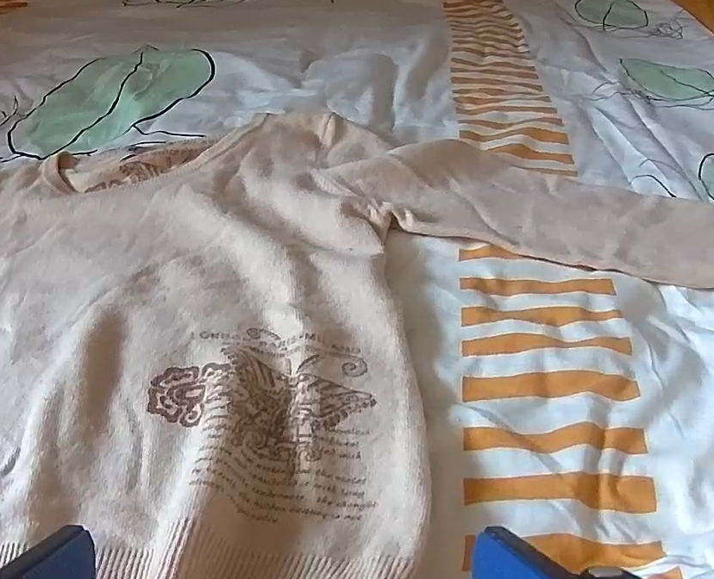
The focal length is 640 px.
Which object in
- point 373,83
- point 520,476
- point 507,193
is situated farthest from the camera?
point 373,83

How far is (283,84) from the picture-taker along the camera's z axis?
62.5 centimetres

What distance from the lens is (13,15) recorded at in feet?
3.158

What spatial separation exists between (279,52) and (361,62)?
0.100 meters

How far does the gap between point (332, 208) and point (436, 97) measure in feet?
0.833

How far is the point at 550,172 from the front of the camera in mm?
492

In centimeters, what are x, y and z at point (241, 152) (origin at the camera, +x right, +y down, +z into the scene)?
(-8.8, -10.9, 49.2)

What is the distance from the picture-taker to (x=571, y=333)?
34.4 centimetres

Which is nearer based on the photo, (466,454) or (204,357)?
(466,454)

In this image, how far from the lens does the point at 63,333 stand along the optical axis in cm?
34.8

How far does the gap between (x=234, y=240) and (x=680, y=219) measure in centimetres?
31.5

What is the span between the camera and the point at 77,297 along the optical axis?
1.226 ft

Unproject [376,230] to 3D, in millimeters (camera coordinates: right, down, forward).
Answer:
(13, -38, 414)

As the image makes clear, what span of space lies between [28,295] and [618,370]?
1.186 feet

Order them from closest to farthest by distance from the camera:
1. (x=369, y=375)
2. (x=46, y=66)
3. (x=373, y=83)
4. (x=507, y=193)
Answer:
(x=369, y=375), (x=507, y=193), (x=373, y=83), (x=46, y=66)

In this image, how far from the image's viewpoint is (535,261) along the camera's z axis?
0.397 m

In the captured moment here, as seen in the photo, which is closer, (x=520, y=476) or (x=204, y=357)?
(x=520, y=476)

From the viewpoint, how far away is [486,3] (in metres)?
0.890

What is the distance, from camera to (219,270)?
39.1cm

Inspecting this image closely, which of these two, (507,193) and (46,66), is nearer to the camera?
(507,193)

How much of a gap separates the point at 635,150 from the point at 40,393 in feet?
1.614

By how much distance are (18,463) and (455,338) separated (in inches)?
9.25

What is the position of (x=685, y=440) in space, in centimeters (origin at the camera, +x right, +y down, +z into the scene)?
(16.4, 6.8, 28.3)
